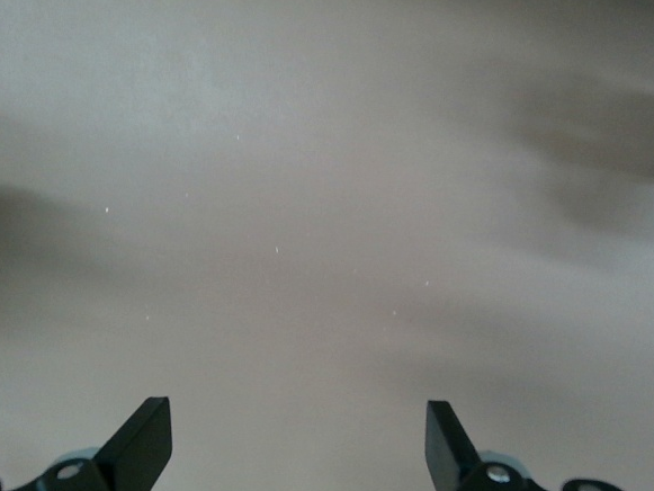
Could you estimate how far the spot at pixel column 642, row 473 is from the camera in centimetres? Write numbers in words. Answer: fifty-seven centimetres
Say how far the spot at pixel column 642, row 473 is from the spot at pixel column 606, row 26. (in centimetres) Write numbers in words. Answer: fifty-seven centimetres
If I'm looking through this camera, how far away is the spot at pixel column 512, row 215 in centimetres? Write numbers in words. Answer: fifty-three centimetres
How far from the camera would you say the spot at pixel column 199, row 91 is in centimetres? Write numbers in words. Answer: fifty-two centimetres
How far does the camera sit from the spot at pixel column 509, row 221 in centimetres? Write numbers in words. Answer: fifty-three centimetres
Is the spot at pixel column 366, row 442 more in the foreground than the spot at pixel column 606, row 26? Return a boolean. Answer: false
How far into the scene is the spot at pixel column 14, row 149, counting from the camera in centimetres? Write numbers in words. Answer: fifty-five centimetres
